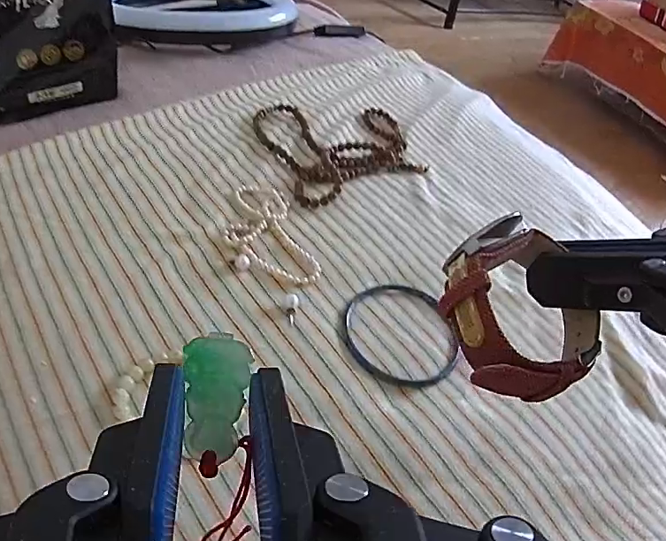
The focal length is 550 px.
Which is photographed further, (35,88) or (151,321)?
(35,88)

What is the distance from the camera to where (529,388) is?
0.494 feet

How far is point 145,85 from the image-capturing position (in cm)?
45.3

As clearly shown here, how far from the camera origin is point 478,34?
6.116ft

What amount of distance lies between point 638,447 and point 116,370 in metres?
0.297

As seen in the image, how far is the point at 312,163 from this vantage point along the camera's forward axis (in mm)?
402

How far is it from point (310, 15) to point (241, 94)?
10.90 inches

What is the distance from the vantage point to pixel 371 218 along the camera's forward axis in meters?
0.369

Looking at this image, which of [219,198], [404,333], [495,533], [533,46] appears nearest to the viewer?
[495,533]

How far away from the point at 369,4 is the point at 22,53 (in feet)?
5.809

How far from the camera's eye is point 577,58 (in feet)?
5.115

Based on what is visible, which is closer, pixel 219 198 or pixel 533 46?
pixel 219 198

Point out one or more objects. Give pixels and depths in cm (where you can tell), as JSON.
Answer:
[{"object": "striped cream bedspread", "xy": [68, 234], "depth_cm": 29.9}, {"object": "long brown wooden bead strand", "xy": [330, 156]}, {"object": "looped white pearl necklace", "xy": [266, 240]}, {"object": "white ring light", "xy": [205, 11]}, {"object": "translucent green carved jade pendant", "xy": [216, 400], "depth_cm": 11.7}, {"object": "thin dark blue-grey ring bangle", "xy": [399, 336]}]

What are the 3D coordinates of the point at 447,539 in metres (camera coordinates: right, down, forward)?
(0.019, 0.039, 0.073)

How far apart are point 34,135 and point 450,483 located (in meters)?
0.375

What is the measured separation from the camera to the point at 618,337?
1.098ft

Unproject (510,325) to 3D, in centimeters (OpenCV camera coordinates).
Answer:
(11.2, 3.4, 32.7)

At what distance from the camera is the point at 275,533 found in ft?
0.237
